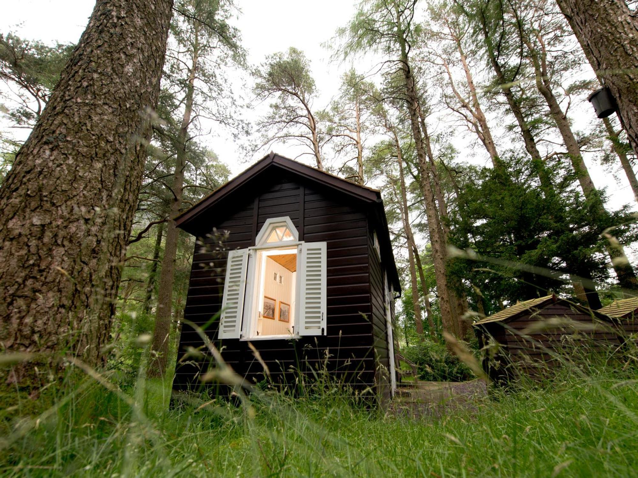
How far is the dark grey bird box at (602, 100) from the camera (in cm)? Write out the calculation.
Endpoints: (596, 90), (610, 114)
Real span: about 27.2 cm
Apparent span = sqrt((610 - 596)^2 + (114 - 90)^2) = 28 px
Focal length: about 320 px
Depth = focal length * real span / apparent span = 320 * 27.2 / 28 = 310.9 cm
